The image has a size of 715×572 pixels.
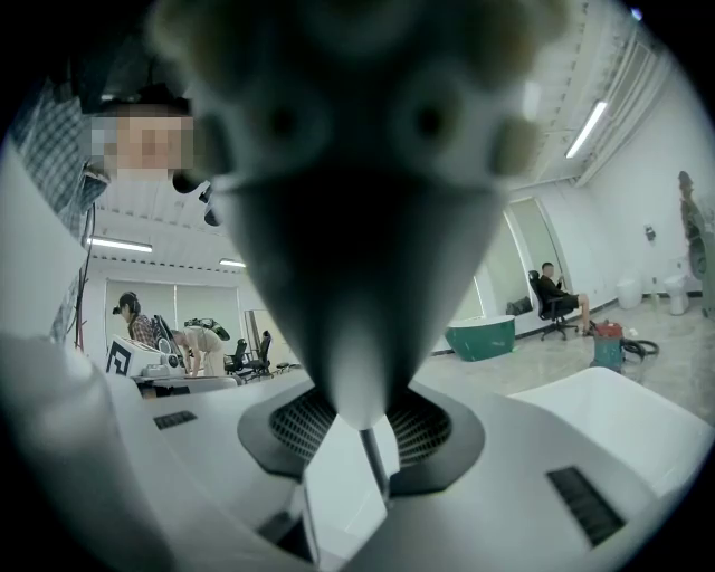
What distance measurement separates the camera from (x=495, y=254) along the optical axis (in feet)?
9.292

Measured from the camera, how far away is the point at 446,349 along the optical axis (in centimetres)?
311.9

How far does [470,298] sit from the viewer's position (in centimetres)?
312.9

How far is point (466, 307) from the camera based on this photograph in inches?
124.77

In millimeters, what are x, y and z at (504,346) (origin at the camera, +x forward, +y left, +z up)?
(2132, -2310, -1006)

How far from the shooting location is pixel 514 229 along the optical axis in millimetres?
2587

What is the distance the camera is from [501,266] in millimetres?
2777

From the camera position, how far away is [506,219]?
2.673m

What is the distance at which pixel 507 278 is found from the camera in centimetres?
270.6

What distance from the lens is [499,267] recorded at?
2790 millimetres
